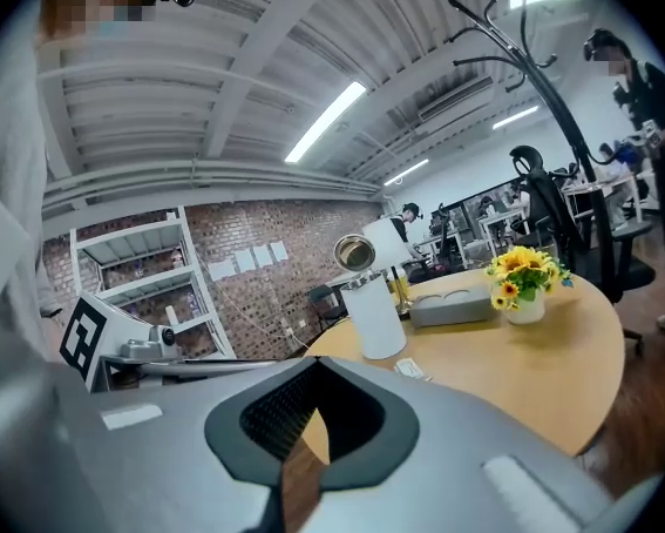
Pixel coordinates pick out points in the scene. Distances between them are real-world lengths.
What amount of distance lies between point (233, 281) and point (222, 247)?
46.1 cm

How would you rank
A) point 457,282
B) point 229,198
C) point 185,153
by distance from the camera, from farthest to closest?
1. point 229,198
2. point 185,153
3. point 457,282

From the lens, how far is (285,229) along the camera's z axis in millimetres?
2787

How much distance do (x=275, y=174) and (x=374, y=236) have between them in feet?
8.064

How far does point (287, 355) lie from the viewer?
2.243 metres

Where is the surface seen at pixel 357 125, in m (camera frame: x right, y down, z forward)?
(0.368, -1.981, 2.123)

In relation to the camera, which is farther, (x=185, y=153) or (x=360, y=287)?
(x=185, y=153)

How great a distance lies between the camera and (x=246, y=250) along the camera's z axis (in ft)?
7.325

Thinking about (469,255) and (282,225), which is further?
(469,255)

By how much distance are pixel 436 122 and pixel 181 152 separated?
3.869m

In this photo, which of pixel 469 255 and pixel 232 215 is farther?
pixel 469 255

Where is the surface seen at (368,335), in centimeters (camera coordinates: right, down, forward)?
(10.1, 18.7, 46.4)

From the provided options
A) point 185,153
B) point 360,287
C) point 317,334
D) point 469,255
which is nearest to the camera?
point 360,287

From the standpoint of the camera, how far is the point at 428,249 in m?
4.251

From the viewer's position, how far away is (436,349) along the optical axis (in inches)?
15.66

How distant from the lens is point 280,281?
8.175 feet

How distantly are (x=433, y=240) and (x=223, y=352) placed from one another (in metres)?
3.877

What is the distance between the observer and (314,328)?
8.818ft

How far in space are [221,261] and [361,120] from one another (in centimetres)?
264.9

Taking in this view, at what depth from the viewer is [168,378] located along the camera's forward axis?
8.6cm

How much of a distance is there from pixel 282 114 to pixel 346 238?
2304 millimetres

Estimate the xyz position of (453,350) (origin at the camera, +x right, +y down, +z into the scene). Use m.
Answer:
(0.295, 0.200, 0.363)

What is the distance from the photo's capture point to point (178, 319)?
1456mm
